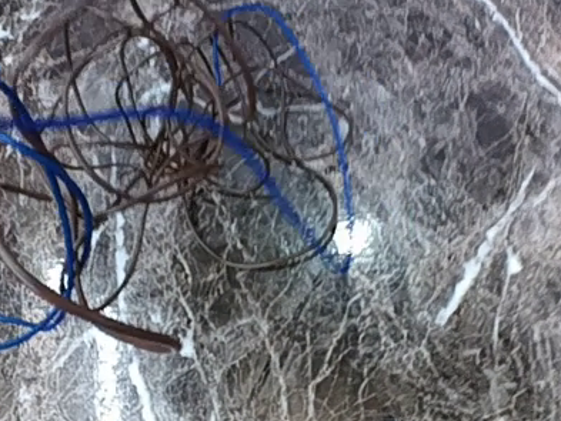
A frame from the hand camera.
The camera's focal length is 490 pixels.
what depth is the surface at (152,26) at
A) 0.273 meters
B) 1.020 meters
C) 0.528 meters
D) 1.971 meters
A
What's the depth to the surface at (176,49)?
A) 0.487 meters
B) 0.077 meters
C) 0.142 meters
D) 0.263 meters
D
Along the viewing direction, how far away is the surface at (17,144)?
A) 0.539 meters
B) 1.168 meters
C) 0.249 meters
C
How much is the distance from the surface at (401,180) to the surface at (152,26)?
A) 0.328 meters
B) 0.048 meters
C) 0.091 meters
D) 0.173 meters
D
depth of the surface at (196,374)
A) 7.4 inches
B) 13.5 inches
A
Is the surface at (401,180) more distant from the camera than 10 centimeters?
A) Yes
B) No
A
